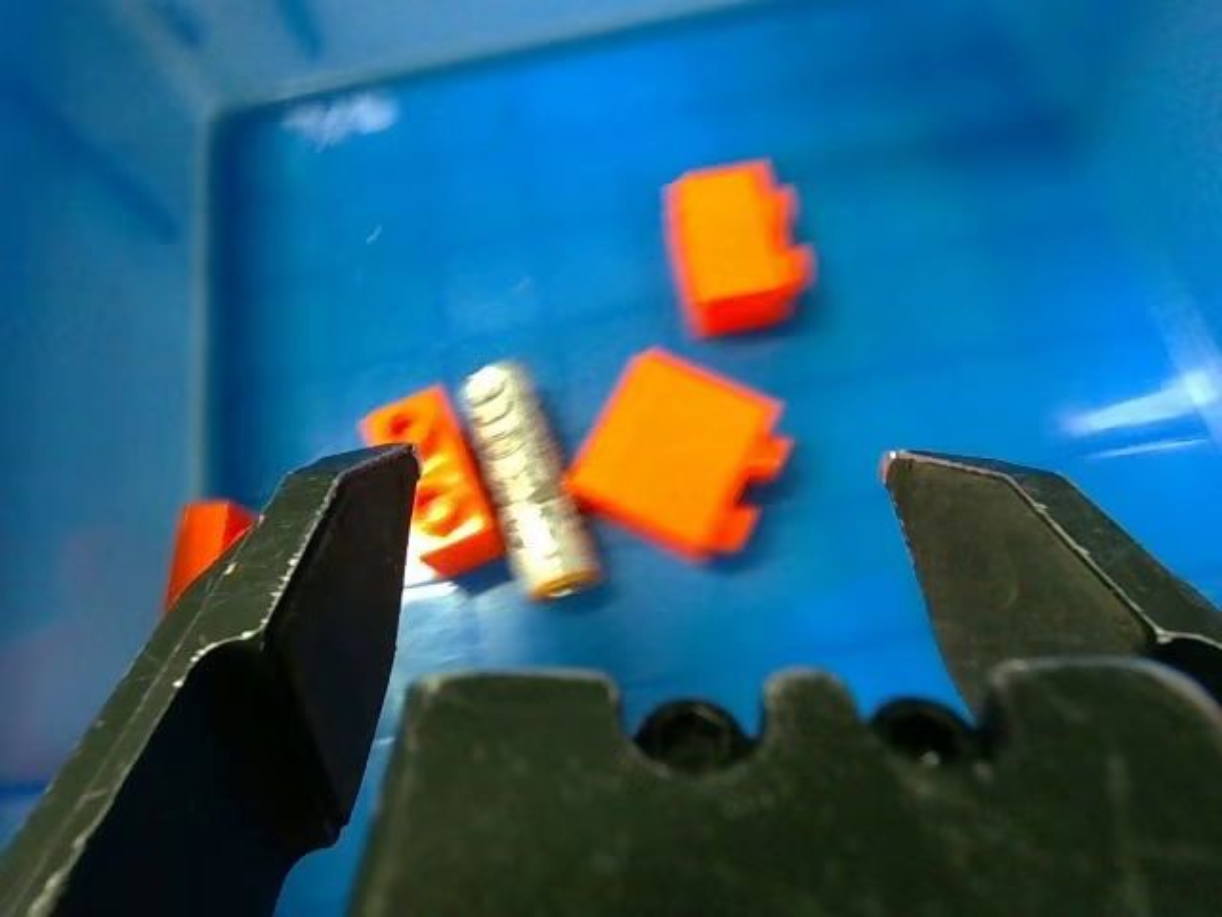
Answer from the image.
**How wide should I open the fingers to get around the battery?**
1.6cm

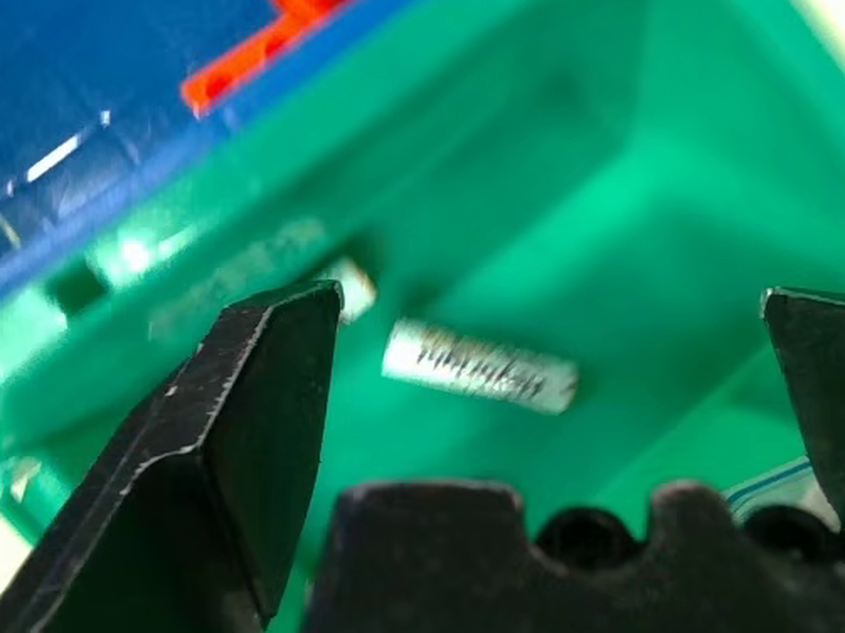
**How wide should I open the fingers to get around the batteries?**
1.5cm

